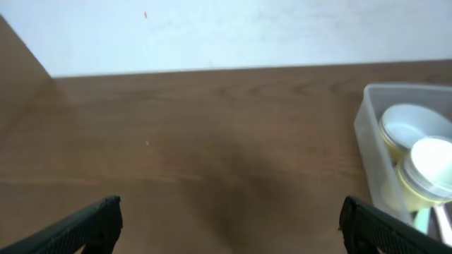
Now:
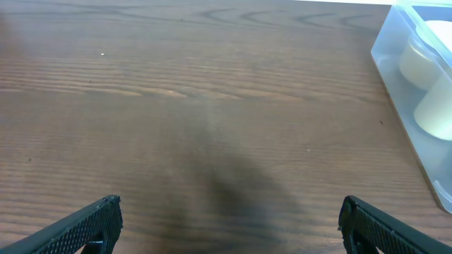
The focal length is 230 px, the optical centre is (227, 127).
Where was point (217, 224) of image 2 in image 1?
out of view
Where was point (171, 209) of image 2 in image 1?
out of view
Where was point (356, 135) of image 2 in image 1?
[335, 209]
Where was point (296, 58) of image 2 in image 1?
[293, 134]
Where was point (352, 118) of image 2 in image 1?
[333, 193]
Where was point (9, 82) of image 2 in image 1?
[88, 175]
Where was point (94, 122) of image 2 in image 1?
[150, 207]
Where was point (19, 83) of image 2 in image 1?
[95, 175]
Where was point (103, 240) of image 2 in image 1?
on the gripper
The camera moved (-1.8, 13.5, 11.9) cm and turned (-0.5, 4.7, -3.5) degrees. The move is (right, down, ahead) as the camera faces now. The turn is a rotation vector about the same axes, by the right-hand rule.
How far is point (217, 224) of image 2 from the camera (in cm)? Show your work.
Same point in image 1: out of view, so can't triangulate
Depth by eye: about 20.7 cm
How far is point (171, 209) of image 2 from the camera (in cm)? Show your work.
Same point in image 1: out of view, so can't triangulate
Depth by eye: about 21.4 cm
